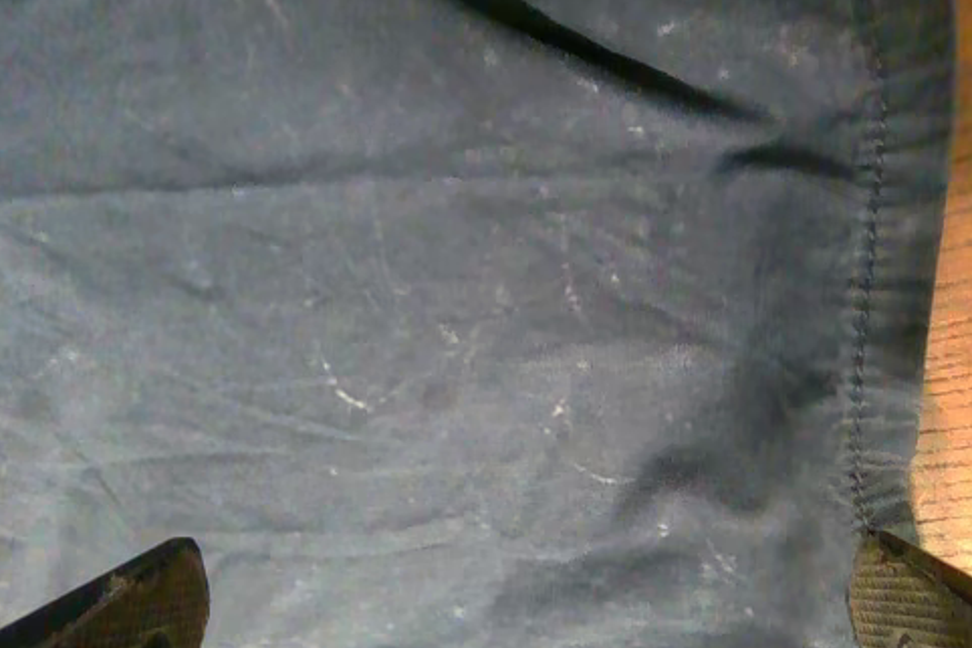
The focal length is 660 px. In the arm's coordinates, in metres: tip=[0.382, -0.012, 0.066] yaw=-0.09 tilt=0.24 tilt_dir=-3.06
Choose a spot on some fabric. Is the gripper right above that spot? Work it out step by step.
Fabric: pixel (410, 281)
Going straight down, the gripper lands at: (599, 350)
Gap right in the image ≈ -0.049 m
Gap up in the image ≈ 0.013 m
Image right, in the arm's axes = (cos(yaw), sin(yaw)) = (cos(-0.09), sin(-0.09)) = (0.996, -0.090)
Image up, in the arm's axes = (-sin(yaw), cos(yaw)) = (0.090, 0.996)
Move = gap right × image right + gap up × image up = -0.049 × (0.996, -0.090) + 0.013 × (0.090, 0.996) = (-0.048, 0.017) m
Target = tip + move = (0.382, -0.012) + (-0.048, 0.017) = (0.334, 0.005) m
Length of the move = √((-0.048)² + 0.017²) = 0.051 m
Lined up (within 0.02 m)? 0.051 ≥ 0.02, so no
